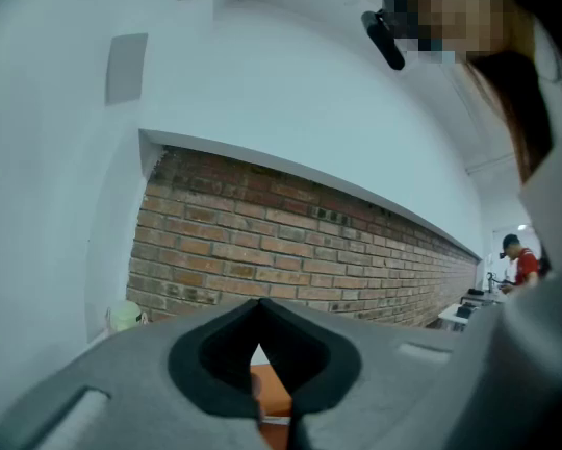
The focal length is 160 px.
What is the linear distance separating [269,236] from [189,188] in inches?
14.09

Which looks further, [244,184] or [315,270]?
[315,270]

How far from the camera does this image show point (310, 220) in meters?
0.684

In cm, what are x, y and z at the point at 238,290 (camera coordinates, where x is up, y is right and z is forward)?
(-24.4, -15.3, 54.4)

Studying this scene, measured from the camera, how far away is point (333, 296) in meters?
0.689

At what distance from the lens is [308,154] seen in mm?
535

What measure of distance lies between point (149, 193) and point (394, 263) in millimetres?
1332

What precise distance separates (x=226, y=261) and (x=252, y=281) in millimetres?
125

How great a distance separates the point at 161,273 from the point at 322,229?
0.671 m

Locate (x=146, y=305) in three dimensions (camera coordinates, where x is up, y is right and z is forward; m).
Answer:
(-0.301, -0.483, 0.412)

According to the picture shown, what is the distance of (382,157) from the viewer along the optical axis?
714mm

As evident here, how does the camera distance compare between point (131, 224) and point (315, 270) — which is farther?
point (315, 270)

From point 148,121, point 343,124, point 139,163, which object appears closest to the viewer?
point 148,121

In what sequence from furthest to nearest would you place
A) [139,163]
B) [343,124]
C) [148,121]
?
[343,124], [139,163], [148,121]

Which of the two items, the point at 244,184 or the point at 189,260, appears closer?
the point at 189,260

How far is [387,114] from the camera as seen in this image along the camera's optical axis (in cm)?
84.0

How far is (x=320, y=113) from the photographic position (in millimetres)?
588

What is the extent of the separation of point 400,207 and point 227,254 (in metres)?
0.878

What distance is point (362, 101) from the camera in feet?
2.442

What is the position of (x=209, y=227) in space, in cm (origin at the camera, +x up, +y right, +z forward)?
(-0.9, -25.8, 53.2)

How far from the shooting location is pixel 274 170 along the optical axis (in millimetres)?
646

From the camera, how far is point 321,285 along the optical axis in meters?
0.670

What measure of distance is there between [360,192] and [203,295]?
2.507ft
